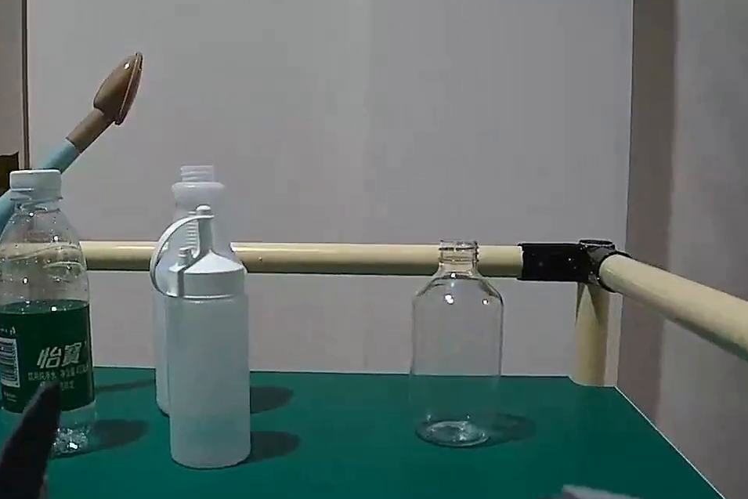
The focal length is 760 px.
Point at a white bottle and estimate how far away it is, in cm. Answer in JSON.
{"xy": [204, 293], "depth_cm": 46.0}
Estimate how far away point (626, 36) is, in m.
1.412
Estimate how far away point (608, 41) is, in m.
1.417
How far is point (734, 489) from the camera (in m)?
1.676
